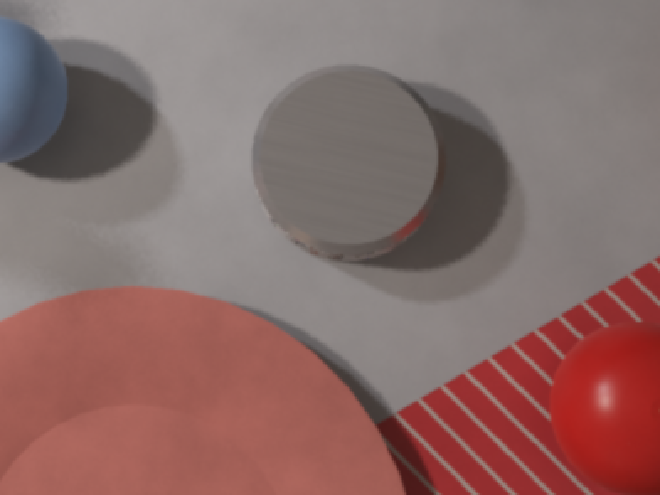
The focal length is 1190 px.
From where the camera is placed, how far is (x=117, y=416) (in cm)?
53.5

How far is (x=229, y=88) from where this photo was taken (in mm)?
557

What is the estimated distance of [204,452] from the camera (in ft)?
1.753

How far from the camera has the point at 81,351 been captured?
1.740 ft

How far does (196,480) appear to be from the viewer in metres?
0.533

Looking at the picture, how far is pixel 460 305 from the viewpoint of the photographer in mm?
548

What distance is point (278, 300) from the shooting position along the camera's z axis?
0.546 m

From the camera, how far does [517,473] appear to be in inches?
21.29
